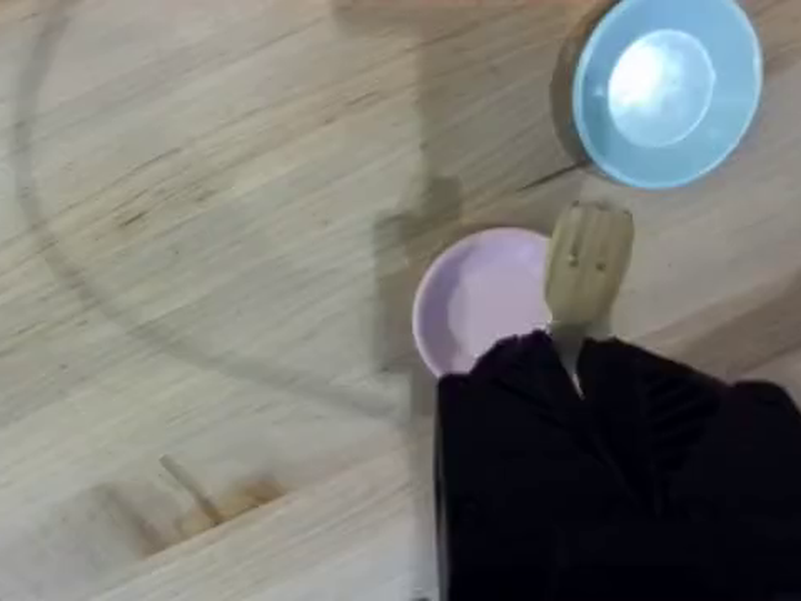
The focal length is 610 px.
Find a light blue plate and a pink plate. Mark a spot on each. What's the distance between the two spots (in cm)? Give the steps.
Light blue plate: pixel (668, 82), depth ≈ 25.0 cm
Pink plate: pixel (478, 306), depth ≈ 27.1 cm
Offset across the image ≈ 11.9 cm
Depth offset = 27.1 − 25.0 = 2.1 cm
Distance = √(offset across the image² + depth offset²) = √(11.9² + 2.1²) = 12.1 cm
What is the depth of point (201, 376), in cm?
27.0
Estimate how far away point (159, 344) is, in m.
0.262
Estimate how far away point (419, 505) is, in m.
0.309
